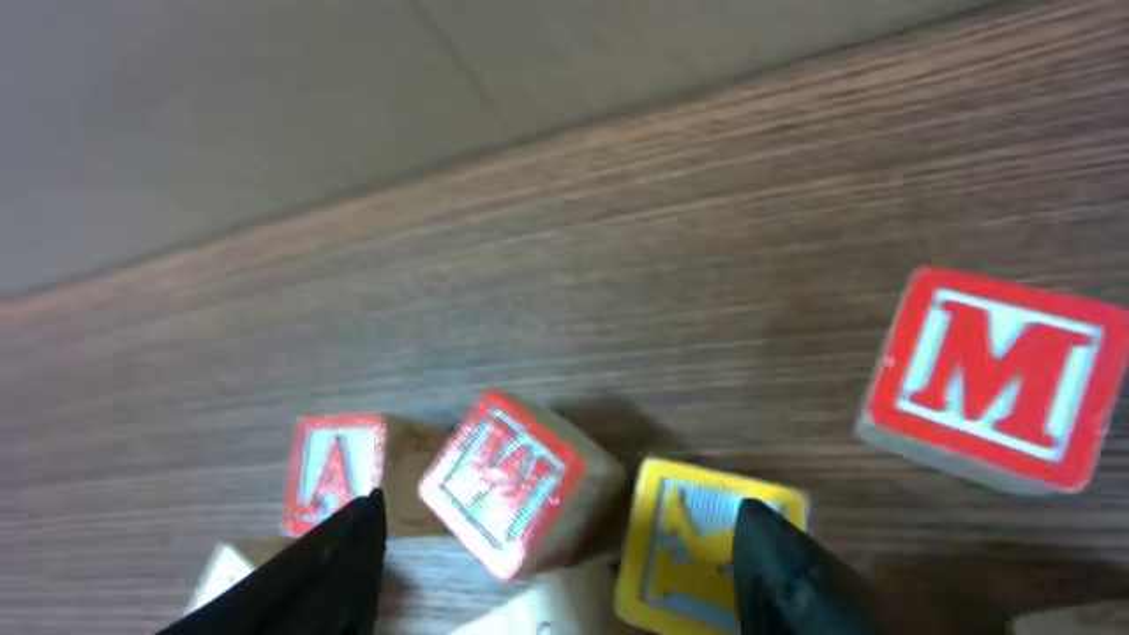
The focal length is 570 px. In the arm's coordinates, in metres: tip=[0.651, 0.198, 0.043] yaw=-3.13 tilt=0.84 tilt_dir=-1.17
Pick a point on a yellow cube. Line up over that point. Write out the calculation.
Yellow cube: pixel (697, 540)
Spot straight below the gripper: (640, 522)
Offset right in the image ≈ 0.018 m
Offset up in the image ≈ -0.002 m
Image right, in the arm's axes = (cos(yaw), sin(yaw)) = (cos(-3.13), sin(-3.13)) = (-1.000, -0.012)
Image up, in the arm's axes = (-sin(yaw), cos(yaw)) = (0.012, -1.000)
Move = offset right × image right + offset up × image up = 0.018 × (-1.000, -0.012) + (-0.002) × (0.012, -1.000) = (-0.018, 0.002) m
Goal = tip + move = (0.651, 0.198) + (-0.018, 0.002) = (0.633, 0.200) m
Distance to move = √((-0.018)² + 0.002²) = 0.018 m
Lined up already (within 0.02 m)? 0.018 < 0.02, so yes
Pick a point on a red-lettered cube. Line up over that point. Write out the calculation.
Red-lettered cube: pixel (503, 480)
Spot straight below the gripper: (640, 522)
Offset right in the image ≈ -0.024 m
Offset up in the image ≈ 0.009 m
Image right, in the arm's axes = (cos(yaw), sin(yaw)) = (cos(-3.13), sin(-3.13)) = (-1.000, -0.012)
Image up, in the arm's axes = (-sin(yaw), cos(yaw)) = (0.012, -1.000)
Move = offset right × image right + offset up × image up = -0.024 × (-1.000, -0.012) + 0.009 × (0.012, -1.000) = (0.024, -0.009) m
Goal = tip + move = (0.651, 0.198) + (0.024, -0.009) = (0.675, 0.189) m
Distance to move = √(0.024² + (-0.009)²) = 0.026 m
Lined up already (within 0.02 m)? 0.026 ≥ 0.02, so no
